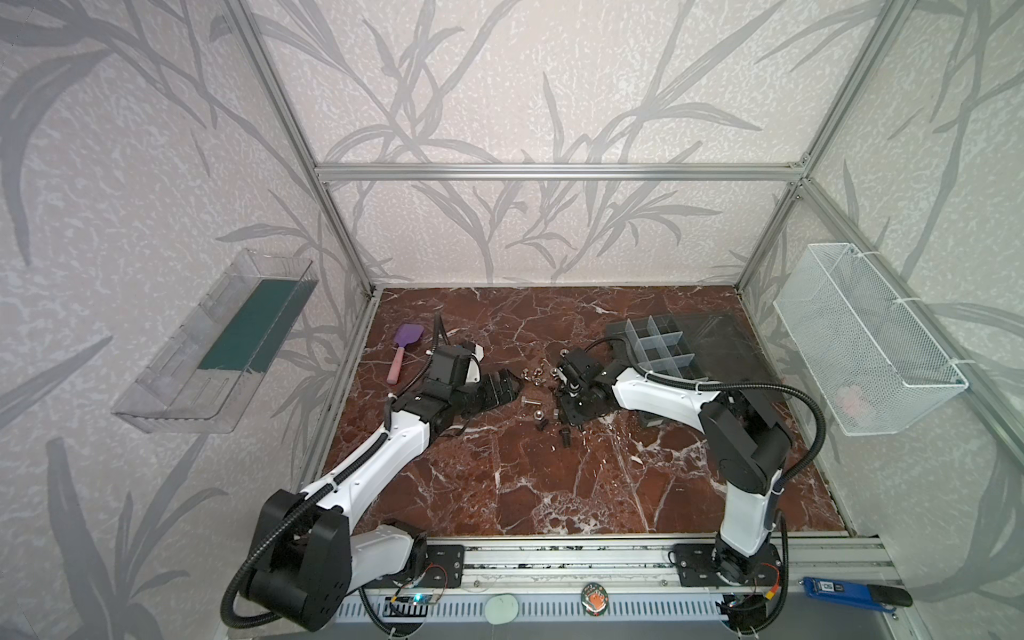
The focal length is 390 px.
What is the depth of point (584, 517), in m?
0.814
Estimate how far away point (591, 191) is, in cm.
104.3
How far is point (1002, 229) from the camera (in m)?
0.579
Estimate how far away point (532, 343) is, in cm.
110.5
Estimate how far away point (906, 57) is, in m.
0.725
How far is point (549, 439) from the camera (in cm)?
92.4
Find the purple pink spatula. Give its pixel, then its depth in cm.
(405, 334), 110.1 cm
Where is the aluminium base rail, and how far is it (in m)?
(550, 581), 0.738 m
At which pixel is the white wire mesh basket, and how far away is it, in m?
(886, 366), 0.625 m
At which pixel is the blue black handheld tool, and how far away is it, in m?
(870, 597), 0.685 m
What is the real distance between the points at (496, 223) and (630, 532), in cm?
83.0
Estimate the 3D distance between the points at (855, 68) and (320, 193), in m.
1.224
